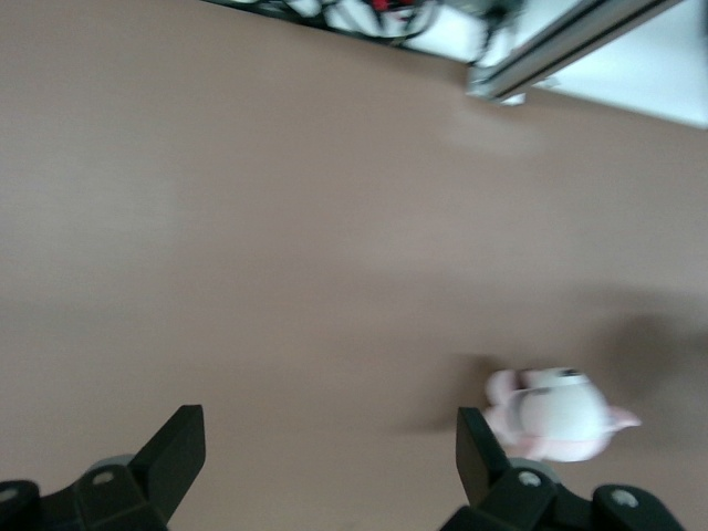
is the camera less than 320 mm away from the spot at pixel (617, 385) no
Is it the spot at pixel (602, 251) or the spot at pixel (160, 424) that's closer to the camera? spot at pixel (160, 424)
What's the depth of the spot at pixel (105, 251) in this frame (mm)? 525
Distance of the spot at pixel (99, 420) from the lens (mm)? 537
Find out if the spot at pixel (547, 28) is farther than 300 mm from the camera yes
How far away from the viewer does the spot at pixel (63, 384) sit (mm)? 525
